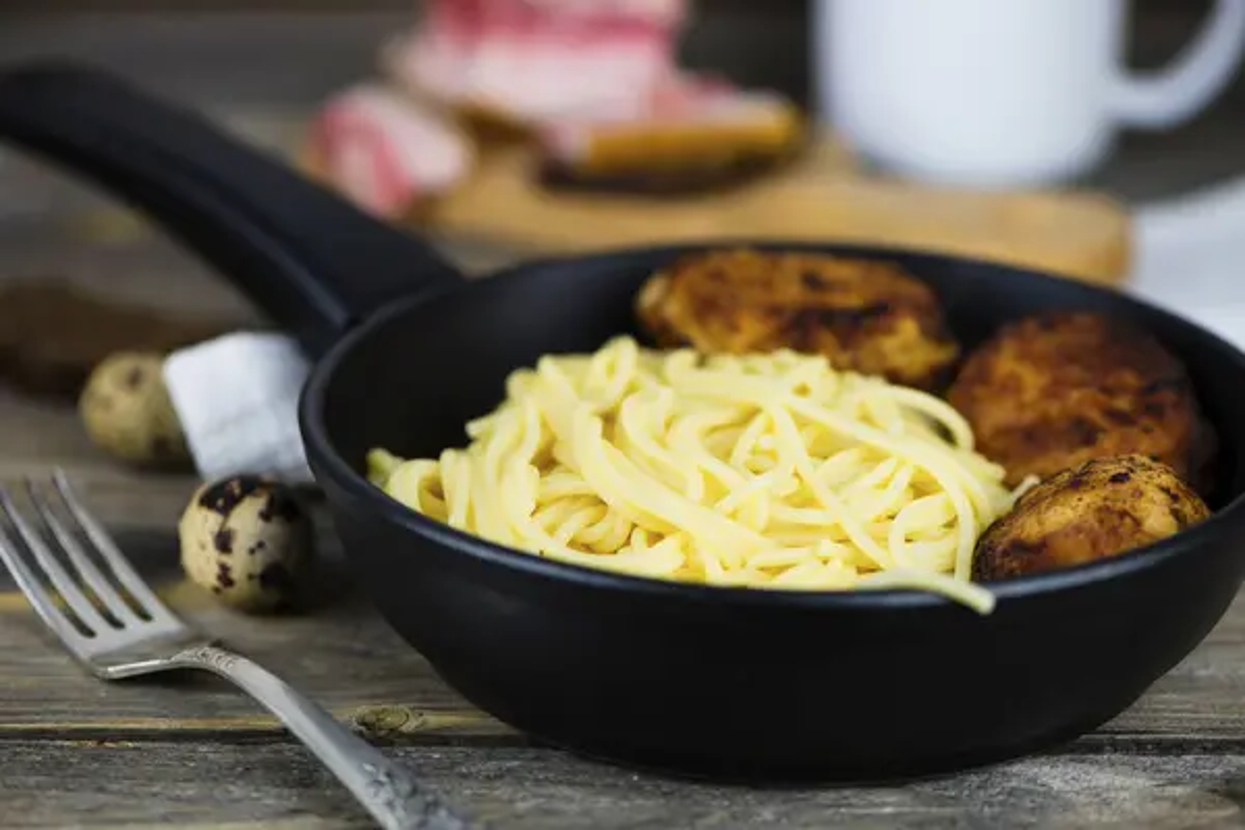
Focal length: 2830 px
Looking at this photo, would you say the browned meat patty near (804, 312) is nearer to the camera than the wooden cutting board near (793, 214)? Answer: Yes.
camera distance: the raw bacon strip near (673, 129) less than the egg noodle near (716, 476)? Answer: No.
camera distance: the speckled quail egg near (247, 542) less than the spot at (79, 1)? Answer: Yes.
